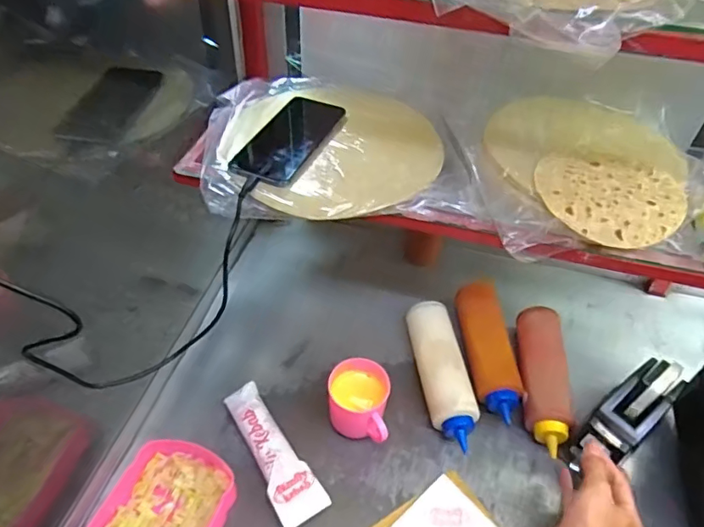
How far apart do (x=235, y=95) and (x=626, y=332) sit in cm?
66.6

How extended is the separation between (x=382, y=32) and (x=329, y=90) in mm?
106

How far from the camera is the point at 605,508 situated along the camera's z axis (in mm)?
475

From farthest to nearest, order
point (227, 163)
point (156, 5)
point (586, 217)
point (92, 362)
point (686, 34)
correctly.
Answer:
point (156, 5) → point (92, 362) → point (227, 163) → point (586, 217) → point (686, 34)

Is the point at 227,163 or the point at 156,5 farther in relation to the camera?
the point at 156,5

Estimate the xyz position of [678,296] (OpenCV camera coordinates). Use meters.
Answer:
(0.525, 0.053, 0.833)

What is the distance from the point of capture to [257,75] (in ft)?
2.452

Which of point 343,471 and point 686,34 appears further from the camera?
point 343,471

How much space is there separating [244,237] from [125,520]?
18.38 inches

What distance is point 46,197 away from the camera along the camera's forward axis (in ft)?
3.034

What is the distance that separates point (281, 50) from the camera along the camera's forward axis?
737 millimetres

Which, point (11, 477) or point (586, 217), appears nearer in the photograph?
point (586, 217)

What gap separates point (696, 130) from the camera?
66.0cm

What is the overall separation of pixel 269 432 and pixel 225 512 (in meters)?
0.100

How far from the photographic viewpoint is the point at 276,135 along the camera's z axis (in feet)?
2.633

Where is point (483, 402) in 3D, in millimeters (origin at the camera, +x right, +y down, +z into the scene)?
(168, 179, 663)

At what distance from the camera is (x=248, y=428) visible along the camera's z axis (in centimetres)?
63.0

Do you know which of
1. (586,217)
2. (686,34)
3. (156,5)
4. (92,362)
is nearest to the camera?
(686,34)

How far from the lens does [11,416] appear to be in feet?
2.089

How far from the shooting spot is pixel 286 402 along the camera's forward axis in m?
0.688

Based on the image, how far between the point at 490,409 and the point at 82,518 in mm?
490

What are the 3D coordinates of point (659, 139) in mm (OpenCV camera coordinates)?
(356, -144, 600)

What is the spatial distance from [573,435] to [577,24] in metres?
0.476
